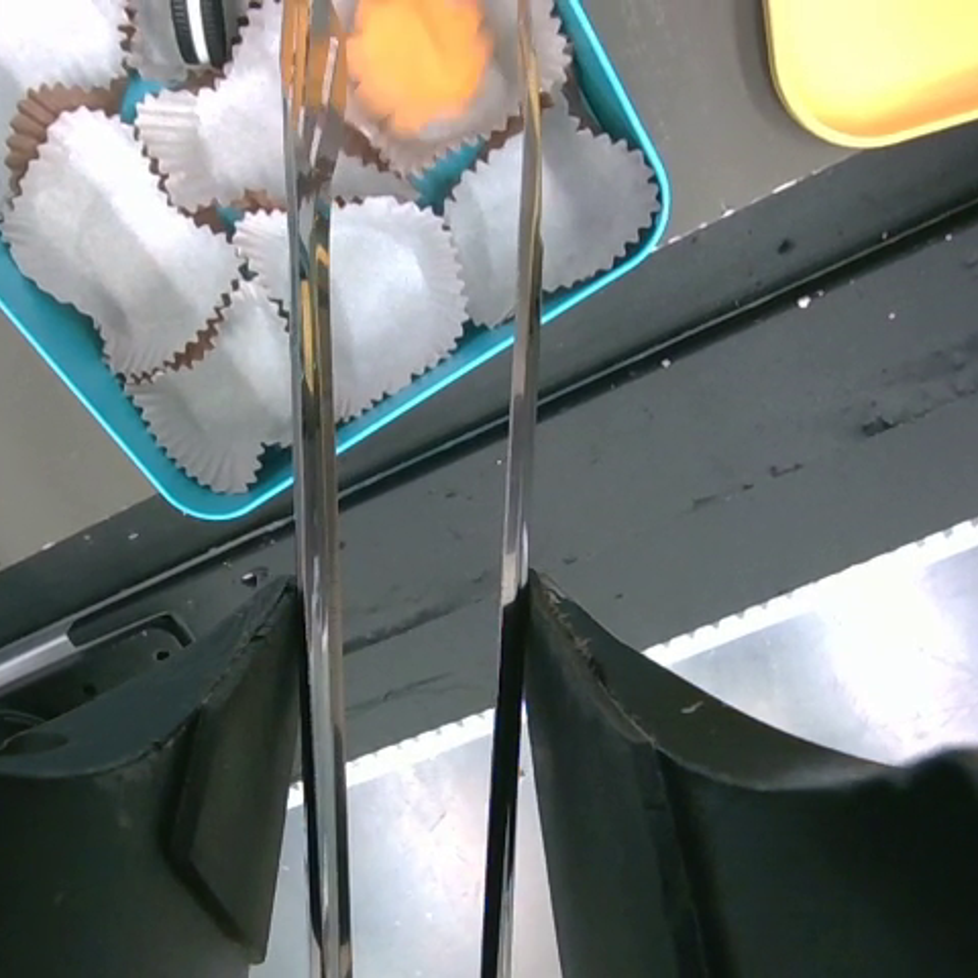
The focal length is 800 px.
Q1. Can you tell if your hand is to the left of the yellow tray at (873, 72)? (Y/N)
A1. Y.

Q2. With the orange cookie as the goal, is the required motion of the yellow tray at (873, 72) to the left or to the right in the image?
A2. left

